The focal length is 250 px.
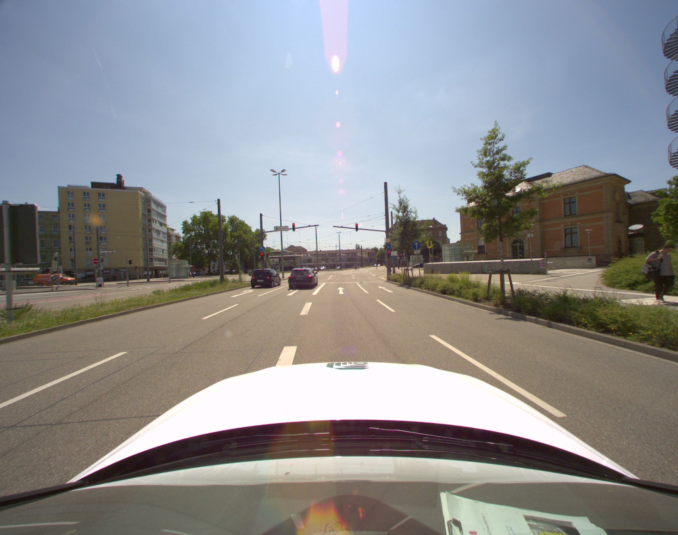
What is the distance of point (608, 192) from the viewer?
30745mm

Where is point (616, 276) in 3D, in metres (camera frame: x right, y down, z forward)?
(12.02, 0.45, 11.19)

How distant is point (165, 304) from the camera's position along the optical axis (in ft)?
34.7

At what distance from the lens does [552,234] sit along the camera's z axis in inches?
1402

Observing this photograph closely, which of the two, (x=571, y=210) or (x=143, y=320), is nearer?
(x=143, y=320)

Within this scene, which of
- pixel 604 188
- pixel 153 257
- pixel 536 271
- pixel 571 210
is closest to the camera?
pixel 536 271

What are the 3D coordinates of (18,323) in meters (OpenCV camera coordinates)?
(-8.45, 1.47, 6.60)

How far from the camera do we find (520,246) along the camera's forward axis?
3875 centimetres

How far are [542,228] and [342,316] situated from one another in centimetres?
4057

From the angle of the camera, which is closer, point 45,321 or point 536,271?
point 45,321

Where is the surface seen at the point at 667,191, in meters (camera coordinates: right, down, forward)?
(15.78, -3.58, 12.38)

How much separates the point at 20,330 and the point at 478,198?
43.9ft

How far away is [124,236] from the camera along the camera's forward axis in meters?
64.4

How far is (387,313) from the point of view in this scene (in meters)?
8.17

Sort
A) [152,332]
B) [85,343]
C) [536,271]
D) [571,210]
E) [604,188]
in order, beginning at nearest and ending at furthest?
[85,343]
[152,332]
[536,271]
[604,188]
[571,210]

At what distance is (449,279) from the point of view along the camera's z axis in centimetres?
1241

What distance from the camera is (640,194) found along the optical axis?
1928 inches

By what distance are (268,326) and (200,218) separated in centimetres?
8135

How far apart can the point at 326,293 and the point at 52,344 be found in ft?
35.5

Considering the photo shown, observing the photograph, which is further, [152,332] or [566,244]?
[566,244]

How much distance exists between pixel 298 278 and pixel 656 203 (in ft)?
63.3

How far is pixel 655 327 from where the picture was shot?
4368 mm

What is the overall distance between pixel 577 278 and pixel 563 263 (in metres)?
14.9
